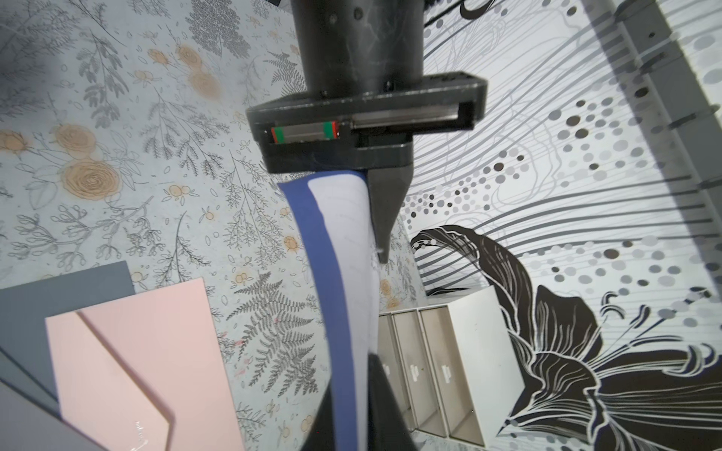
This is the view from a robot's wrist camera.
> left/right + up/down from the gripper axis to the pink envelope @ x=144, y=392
left 18.9 centimeters / down 13.4 centimeters
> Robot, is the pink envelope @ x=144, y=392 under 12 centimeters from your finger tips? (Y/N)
N
